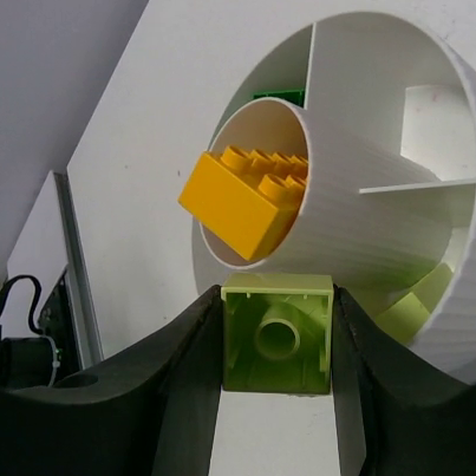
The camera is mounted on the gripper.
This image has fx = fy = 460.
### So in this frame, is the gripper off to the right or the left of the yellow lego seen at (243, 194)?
Right

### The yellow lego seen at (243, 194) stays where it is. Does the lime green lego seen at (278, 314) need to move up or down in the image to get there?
Up

